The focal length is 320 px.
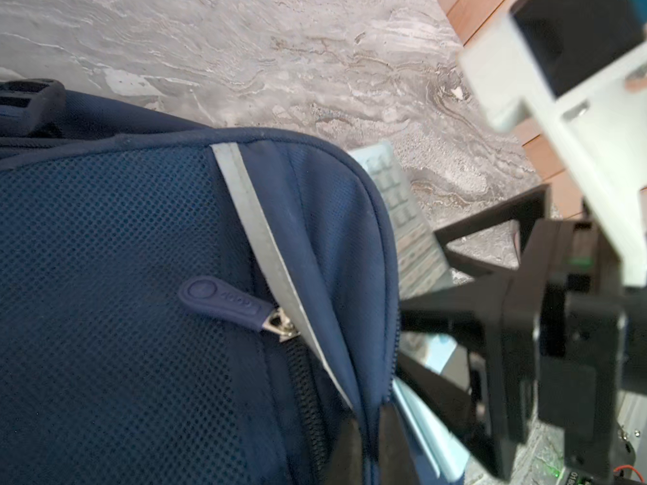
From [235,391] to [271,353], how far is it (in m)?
0.015

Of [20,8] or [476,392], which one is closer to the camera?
[476,392]

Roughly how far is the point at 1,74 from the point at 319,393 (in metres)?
0.276

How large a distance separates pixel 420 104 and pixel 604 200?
32.2 centimetres

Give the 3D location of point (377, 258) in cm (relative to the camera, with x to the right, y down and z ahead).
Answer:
(1.8, 0.5, 10.7)

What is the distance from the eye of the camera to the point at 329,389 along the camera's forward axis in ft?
0.338

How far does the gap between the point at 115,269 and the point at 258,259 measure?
0.048 m

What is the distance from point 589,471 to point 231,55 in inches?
13.45

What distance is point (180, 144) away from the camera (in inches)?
5.46

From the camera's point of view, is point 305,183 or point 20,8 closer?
point 305,183

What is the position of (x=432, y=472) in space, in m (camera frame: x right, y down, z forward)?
(0.041, 0.081, 0.118)

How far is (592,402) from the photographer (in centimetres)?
8.5

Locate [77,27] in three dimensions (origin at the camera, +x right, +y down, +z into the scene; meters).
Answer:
(-0.172, -0.144, 0.256)

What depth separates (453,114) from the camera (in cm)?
38.8

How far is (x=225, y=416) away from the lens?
0.348 ft

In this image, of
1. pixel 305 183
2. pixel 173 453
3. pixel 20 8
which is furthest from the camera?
pixel 20 8

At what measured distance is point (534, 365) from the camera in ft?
0.285

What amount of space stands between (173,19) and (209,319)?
269mm

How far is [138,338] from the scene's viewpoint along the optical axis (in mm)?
114

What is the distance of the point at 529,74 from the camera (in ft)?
0.268

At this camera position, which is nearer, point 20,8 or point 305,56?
point 20,8

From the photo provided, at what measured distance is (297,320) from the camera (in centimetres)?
10.4

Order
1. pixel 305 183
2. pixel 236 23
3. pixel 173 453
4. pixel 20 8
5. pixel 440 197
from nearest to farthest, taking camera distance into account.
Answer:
pixel 173 453, pixel 305 183, pixel 20 8, pixel 236 23, pixel 440 197
